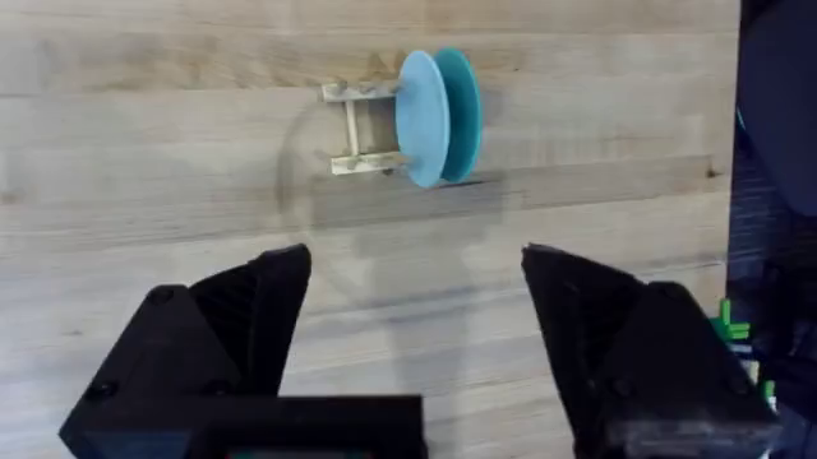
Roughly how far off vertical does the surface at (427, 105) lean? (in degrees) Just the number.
7

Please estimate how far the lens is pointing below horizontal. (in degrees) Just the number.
75

